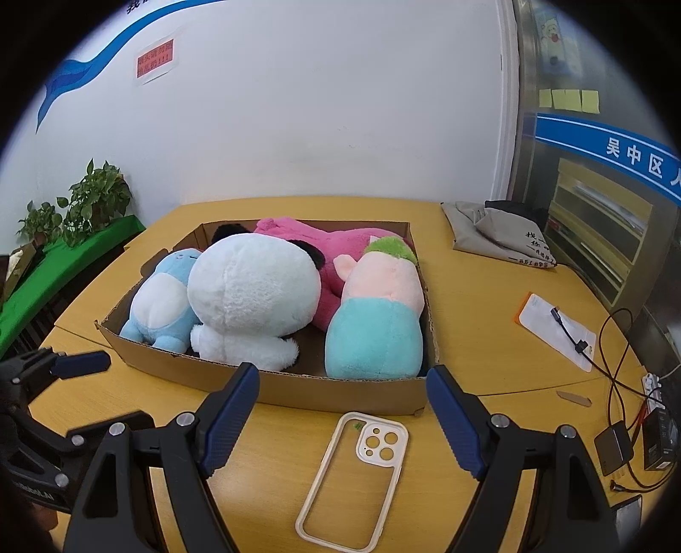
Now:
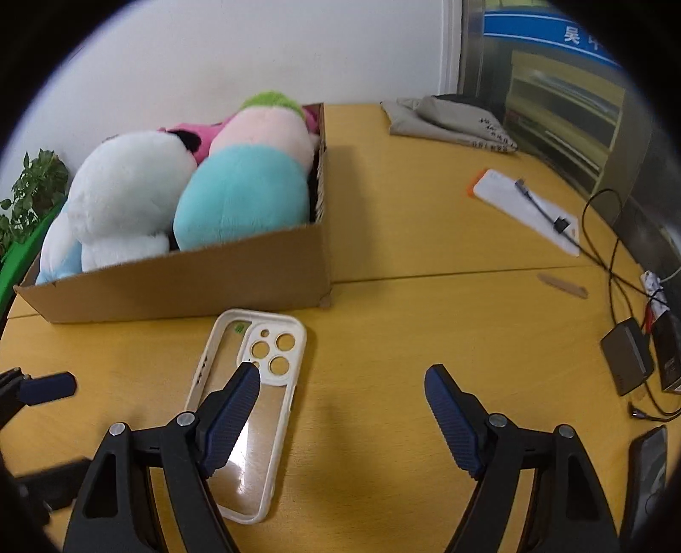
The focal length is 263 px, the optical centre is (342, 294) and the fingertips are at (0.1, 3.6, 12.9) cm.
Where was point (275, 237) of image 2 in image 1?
[413, 382]
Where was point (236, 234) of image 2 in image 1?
[388, 377]
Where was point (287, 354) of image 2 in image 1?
[392, 446]
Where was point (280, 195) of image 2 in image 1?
[416, 351]
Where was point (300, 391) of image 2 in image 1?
[402, 471]
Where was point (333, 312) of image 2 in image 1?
[422, 419]
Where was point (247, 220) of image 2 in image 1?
[397, 369]
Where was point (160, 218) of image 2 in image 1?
[292, 327]
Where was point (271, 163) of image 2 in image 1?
[409, 323]
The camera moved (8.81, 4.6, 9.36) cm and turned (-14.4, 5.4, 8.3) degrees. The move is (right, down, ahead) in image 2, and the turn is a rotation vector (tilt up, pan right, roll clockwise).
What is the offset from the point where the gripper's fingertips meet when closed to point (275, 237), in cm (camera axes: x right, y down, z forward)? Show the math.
In image 1: (413, 382)
Lens distortion: too large to triangulate
Depth by eye ~ 14.4 cm
Right of the camera ~ -3.8 cm
Down from the camera ~ -3.2 cm
Offset = (right, down, depth) - fingertips = (-3.8, -3.2, 14.4) - (0.1, 3.6, 12.9) = (-3.9, -6.8, 1.5) cm
Would closing now pinch that exact spot? no
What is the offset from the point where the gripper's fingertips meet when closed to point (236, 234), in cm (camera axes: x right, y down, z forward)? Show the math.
In image 1: (388, 377)
Lens distortion: too large to triangulate
Depth by eye ~ 14.3 cm
Right of the camera ~ -6.3 cm
Down from the camera ~ -3.5 cm
Offset = (right, down, depth) - fingertips = (-6.3, -3.5, 14.3) - (0.1, 3.6, 12.9) = (-6.4, -7.1, 1.4) cm
Would closing now pinch that exact spot? no
